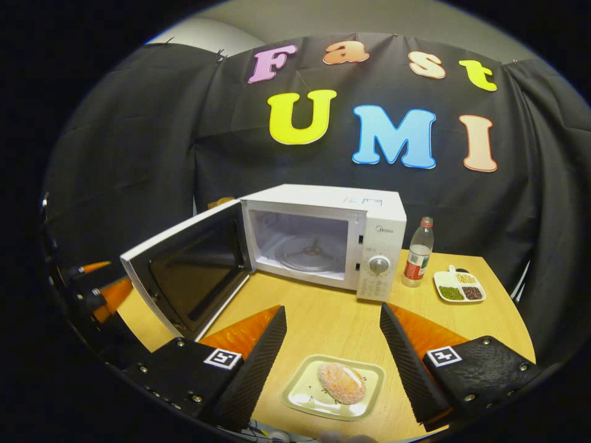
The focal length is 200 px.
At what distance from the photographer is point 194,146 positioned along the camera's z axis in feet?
3.067

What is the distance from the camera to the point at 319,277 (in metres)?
0.484

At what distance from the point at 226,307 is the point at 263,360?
39.0cm

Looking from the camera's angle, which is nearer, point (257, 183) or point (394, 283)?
point (394, 283)

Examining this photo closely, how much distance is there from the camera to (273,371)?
251mm

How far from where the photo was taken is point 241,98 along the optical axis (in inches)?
33.42

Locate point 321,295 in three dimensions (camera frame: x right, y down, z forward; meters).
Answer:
(0.058, 0.208, 0.454)

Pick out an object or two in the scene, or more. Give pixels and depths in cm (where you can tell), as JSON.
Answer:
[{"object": "wooden table", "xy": [330, 327], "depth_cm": 35.3}, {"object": "pale square plate", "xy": [306, 394]}]

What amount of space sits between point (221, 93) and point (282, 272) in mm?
1131

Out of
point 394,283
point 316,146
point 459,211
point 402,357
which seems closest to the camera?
point 402,357

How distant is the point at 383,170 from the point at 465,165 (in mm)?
360

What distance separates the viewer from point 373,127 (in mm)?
685

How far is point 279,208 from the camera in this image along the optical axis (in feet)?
1.504

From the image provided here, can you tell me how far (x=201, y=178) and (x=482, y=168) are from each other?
1356 millimetres

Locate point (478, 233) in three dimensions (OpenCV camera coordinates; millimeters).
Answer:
(751, 53, 558)

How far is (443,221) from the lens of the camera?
2.088 ft

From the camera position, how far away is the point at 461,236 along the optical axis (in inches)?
23.67

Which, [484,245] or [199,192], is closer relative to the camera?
[484,245]
